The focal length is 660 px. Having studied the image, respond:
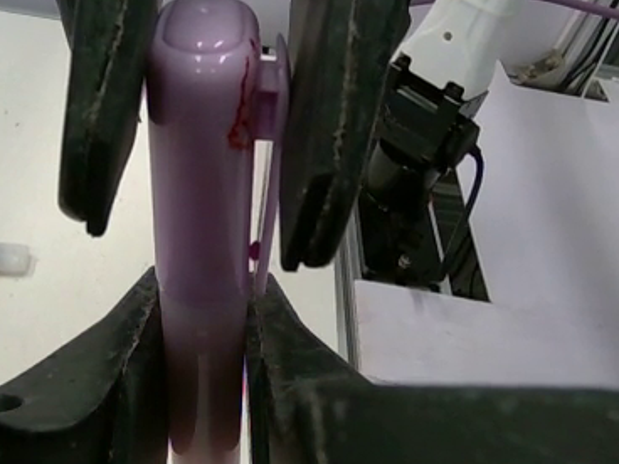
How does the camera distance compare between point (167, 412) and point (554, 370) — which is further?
point (554, 370)

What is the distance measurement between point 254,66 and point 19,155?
539 millimetres

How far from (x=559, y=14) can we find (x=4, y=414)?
2.864 feet

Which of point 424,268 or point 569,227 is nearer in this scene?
point 424,268

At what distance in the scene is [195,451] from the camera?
12.7cm

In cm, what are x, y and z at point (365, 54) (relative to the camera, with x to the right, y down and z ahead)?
(0.6, -2.0, 7.5)

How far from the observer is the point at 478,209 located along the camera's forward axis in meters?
0.666

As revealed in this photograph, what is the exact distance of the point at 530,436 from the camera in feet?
0.113

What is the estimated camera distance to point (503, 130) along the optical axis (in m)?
0.771

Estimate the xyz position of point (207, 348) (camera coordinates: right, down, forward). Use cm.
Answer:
(-1.8, 2.0, 11.4)

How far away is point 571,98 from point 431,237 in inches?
14.47

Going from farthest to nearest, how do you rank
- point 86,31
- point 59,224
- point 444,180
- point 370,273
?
point 444,180
point 370,273
point 59,224
point 86,31

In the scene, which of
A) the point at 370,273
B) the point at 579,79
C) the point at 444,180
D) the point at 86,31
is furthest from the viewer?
the point at 579,79

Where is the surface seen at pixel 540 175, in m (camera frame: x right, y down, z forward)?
(0.244, -0.060, 0.728)

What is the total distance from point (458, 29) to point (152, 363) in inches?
17.24

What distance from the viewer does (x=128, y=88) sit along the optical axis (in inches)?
2.96

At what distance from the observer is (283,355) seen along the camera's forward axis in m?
0.094

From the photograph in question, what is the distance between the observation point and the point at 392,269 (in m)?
0.572

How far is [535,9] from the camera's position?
821 mm

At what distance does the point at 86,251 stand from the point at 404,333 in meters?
0.259

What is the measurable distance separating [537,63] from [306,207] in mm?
862

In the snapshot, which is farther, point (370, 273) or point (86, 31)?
point (370, 273)

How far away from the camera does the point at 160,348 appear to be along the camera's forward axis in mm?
107
